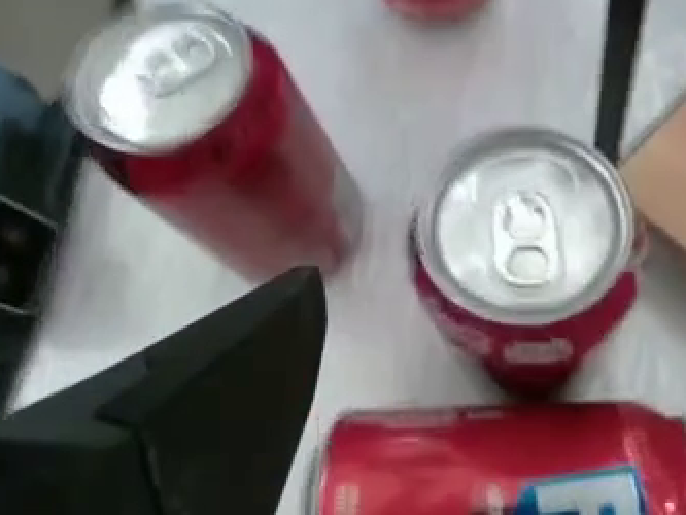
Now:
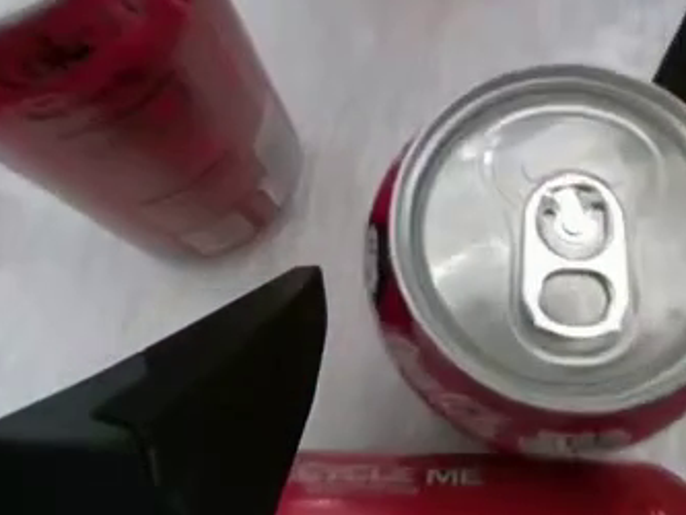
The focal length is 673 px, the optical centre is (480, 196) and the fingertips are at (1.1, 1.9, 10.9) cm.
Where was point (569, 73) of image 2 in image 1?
[518, 134]
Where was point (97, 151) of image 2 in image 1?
[235, 213]
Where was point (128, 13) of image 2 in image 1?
[253, 126]
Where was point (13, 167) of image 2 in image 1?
[184, 228]
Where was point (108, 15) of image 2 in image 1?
[242, 129]
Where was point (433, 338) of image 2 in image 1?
[448, 296]
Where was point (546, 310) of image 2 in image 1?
[512, 271]
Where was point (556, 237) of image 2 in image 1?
[514, 230]
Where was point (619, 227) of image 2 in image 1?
[550, 221]
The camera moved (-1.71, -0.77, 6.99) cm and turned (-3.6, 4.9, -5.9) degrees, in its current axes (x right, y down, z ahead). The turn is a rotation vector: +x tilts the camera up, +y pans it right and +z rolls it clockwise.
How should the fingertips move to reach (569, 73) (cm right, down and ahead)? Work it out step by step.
In image 1: (518, 134)
Lens distortion: small
Without the rotation = (518, 134) rotated by (3.6, -4.9, 5.9) degrees = (469, 93)
Disparity in x = 469 − 569 = -100 px
Pixels from centre = 469 − 480 = -11 px
Depth = (focal length × move right − pixels from centre × move ahead) ÷ disparity = (673 × (-1.71) − (-11) × 6.99) ÷ (-100) = (-1150.83 − (-76.89)) ÷ (-100) = -1073.94 ÷ (-100) = 10.7 cm
Right of the camera = (x − centre x) × depth ÷ focal length = (569 − 480) × 10.7 ÷ 673 = 1.4 cm
Down from the camera = (y − centre y) × depth ÷ focal length = (73 − 196) × 10.7 ÷ 673 = -2.0 cm
From the fingertips = (right, down, depth) − fingertips = (1.4, -2.0, 10.7) − (1.1, 1.9, 10.9) = (0.3, -3.9, -0.2) cm
Between the fingers? no
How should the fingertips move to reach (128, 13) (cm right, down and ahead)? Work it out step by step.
In image 1: (253, 126)
Lens distortion: small
Without the rotation = (253, 126) rotated by (3.6, -4.9, 5.9) degrees = (195, 53)
Disparity in x = 195 − 128 = 67 px
Pixels from centre = 195 − 480 = -285 px
Depth = (focal length × move right − pixels from centre × move ahead) ÷ disparity = (673 × (-1.71) − (-285) × 6.99) ÷ 67 = (-1150.83 − (-1992.15)) ÷ 67 = 841.32 ÷ 67 = 12.6 cm
Right of the camera = (x − centre x) × depth ÷ focal length = (128 − 480) × 12.6 ÷ 673 = -6.6 cm
Down from the camera = (y − centre y) × depth ÷ focal length = (13 − 196) × 12.6 ÷ 673 = -3.4 cm
From the fingertips = (right, down, depth) − fingertips = (-6.6, -3.4, 12.6) − (1.1, 1.9, 10.9) = (-7.7, -5.3, 1.7) cm
Between the fingers? no
